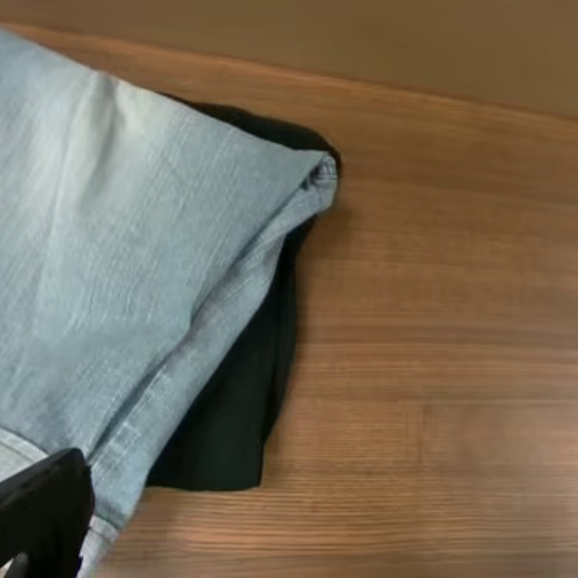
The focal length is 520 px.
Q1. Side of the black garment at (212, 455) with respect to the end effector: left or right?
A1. Left for the black garment at (212, 455).

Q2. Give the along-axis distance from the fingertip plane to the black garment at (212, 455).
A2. Looks like 16.0cm.

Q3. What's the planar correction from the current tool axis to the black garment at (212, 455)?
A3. Shift 7.9cm left and 14.8cm down.

